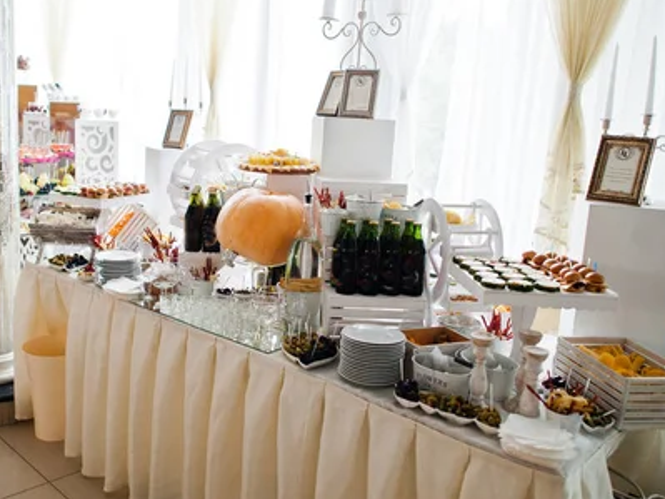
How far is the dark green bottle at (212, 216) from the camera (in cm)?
239.8
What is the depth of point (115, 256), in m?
2.613
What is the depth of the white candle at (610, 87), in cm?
210.2
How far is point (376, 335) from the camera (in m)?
1.766
